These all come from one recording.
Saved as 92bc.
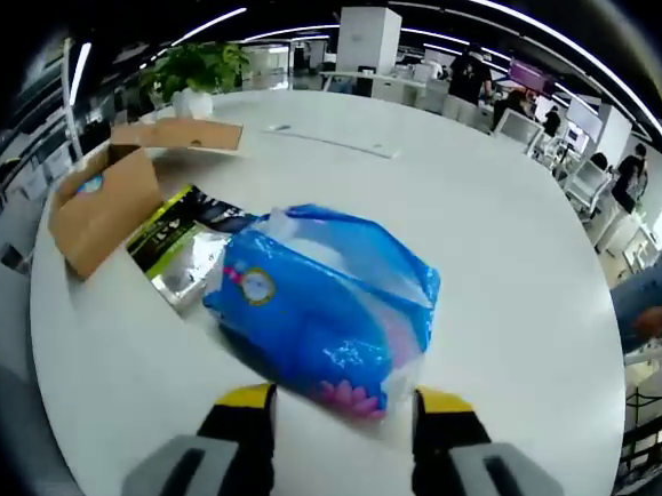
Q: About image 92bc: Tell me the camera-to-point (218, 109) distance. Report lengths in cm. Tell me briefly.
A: The camera is 74 cm from point (218, 109).
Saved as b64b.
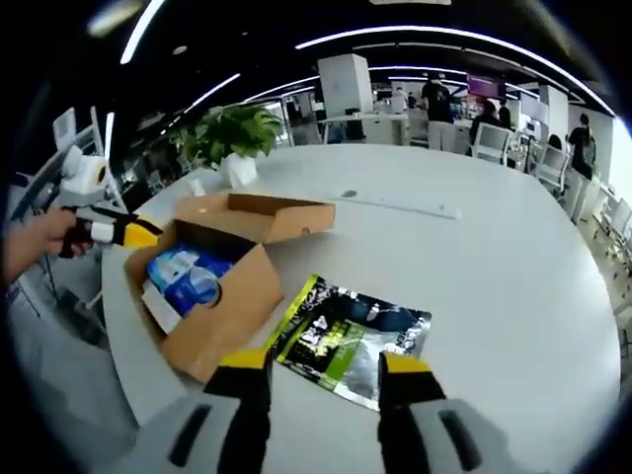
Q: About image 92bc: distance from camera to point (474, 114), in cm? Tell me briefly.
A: I'd say 197 cm.
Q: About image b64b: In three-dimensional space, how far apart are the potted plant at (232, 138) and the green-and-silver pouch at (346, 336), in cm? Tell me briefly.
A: Looks like 66 cm.
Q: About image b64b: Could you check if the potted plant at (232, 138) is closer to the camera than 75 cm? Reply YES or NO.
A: YES
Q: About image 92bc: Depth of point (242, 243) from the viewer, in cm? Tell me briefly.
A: I'd say 13 cm.
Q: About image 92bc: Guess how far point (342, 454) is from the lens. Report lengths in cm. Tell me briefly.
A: Depth: 10 cm.
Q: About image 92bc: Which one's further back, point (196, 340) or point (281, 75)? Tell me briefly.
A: Point (281, 75) is farther.
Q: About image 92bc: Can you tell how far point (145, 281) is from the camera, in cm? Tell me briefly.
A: 18 cm or so.
